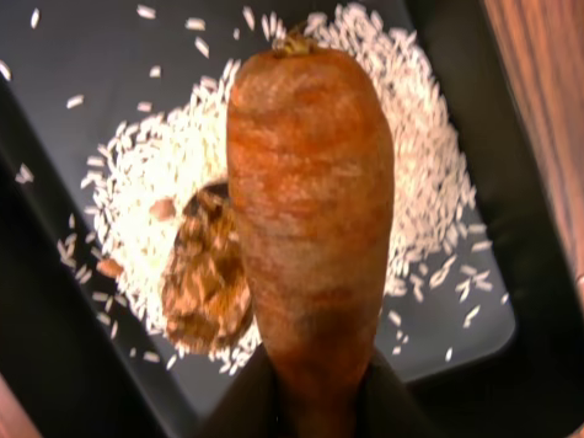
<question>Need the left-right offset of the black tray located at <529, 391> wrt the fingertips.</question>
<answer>Right: 7.8 centimeters</answer>
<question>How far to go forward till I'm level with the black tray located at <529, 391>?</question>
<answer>3.2 centimeters</answer>
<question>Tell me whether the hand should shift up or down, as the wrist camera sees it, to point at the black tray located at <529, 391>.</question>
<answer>Down</answer>
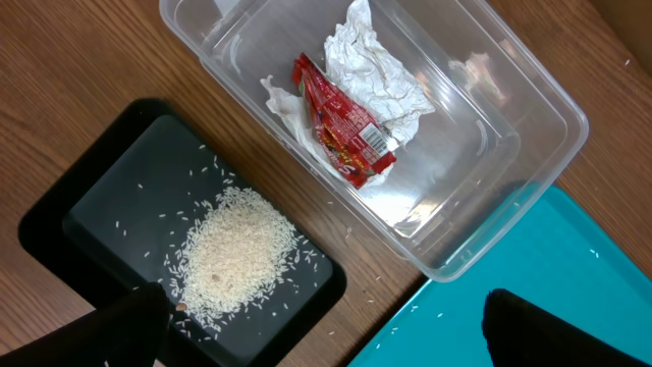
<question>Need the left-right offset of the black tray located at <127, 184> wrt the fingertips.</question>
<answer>Left: 20.6 centimeters</answer>
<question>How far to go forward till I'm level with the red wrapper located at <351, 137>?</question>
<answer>23.2 centimeters</answer>
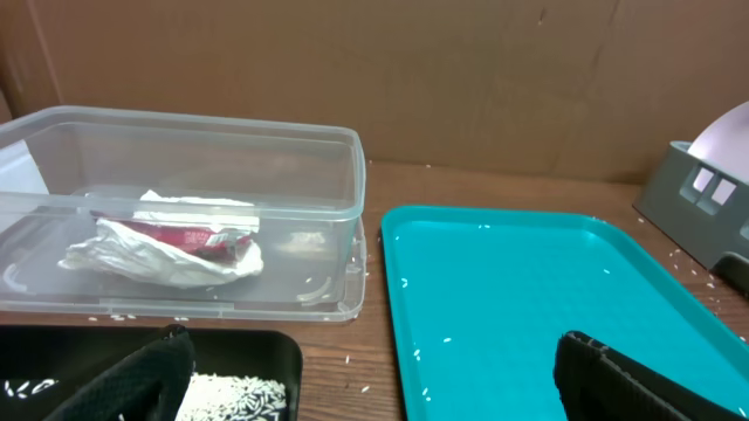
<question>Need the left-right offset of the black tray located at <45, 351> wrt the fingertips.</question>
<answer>Left: 20.8 centimeters</answer>
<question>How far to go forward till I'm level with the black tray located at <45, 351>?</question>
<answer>10.3 centimeters</answer>
